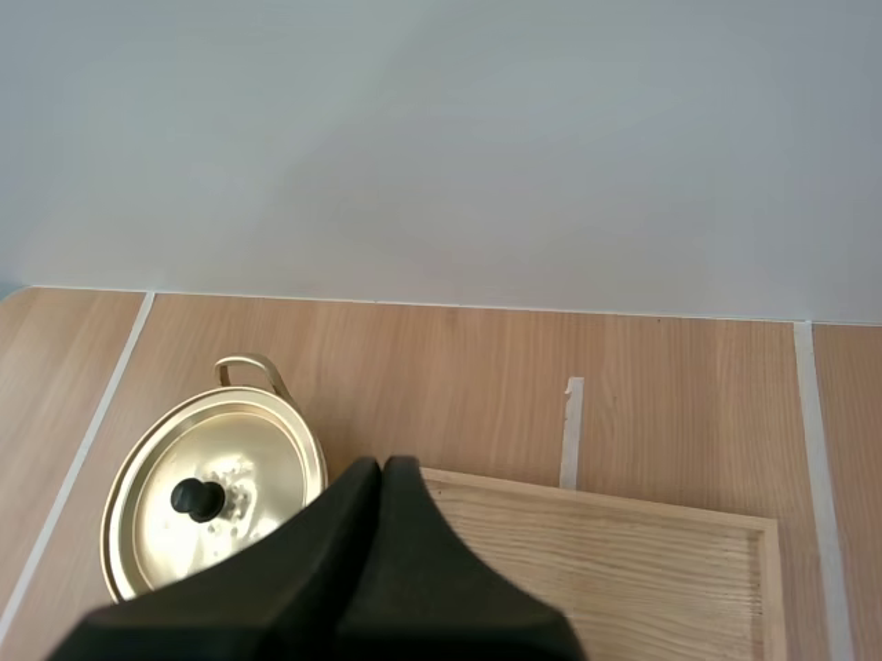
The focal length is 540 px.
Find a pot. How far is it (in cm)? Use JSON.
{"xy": [206, 489], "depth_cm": 35.5}
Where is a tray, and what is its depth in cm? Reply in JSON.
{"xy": [619, 565], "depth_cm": 35.3}
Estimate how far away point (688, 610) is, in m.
0.33
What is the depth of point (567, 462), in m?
0.40
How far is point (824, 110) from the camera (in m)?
0.24
